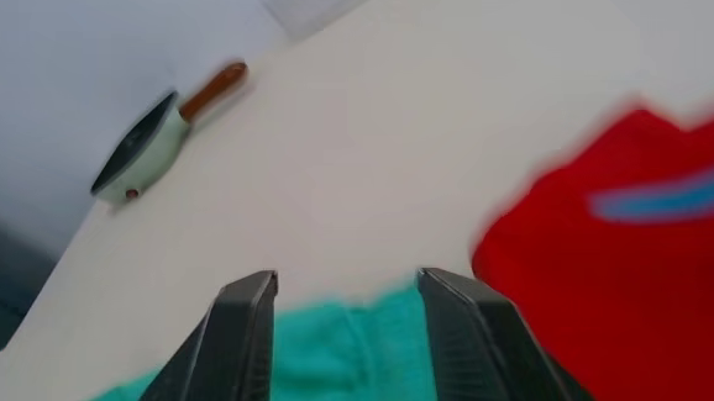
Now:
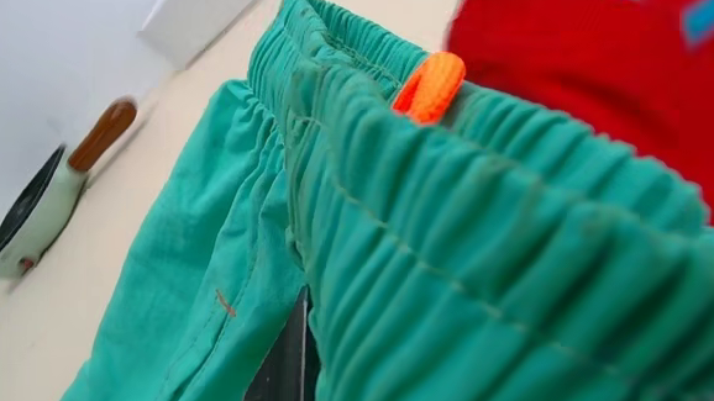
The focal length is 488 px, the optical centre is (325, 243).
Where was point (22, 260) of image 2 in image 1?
[130, 191]
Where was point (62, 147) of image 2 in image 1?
[172, 93]
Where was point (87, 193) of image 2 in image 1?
[190, 142]
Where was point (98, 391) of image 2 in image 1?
hidden
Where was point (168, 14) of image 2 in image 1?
out of view
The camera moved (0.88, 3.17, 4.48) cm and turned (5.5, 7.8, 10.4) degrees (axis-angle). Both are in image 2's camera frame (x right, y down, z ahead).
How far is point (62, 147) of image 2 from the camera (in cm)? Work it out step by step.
Same point in image 1: (172, 93)
Lens distortion: small
Without the rotation = (172, 93) rotated by (-5.5, -7.8, -10.4) degrees = (78, 173)
Shift in y = 173 - 147 = 26 px
Pixels from centre = 173 - 243 = -70 px
Depth = (focal length * move down - pixels from centre * move ahead) / shift = (488 * 3.17 - (-70) * 4.48) / 26 = (1546.96 - (-313.6)) / 26 = 1860.56 / 26 = 71.6 cm
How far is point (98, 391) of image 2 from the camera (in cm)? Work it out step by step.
Same point in image 1: hidden, so can't triangulate
Depth by eye ≈ 15.7 cm
